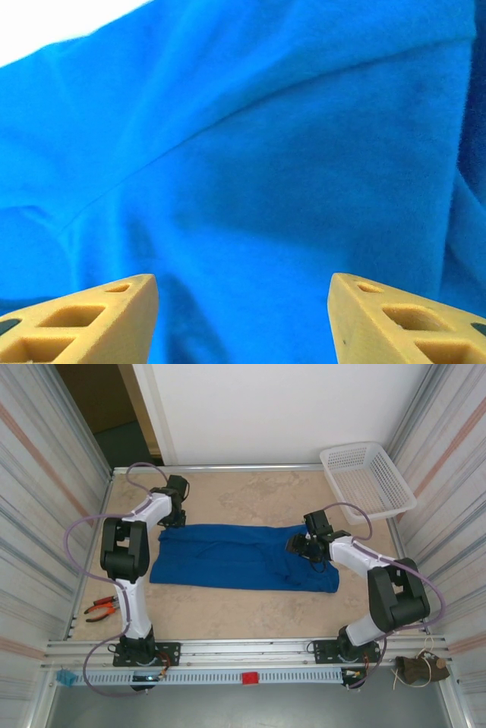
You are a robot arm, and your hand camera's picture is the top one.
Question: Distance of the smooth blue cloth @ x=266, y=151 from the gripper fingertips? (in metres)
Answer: 0.054

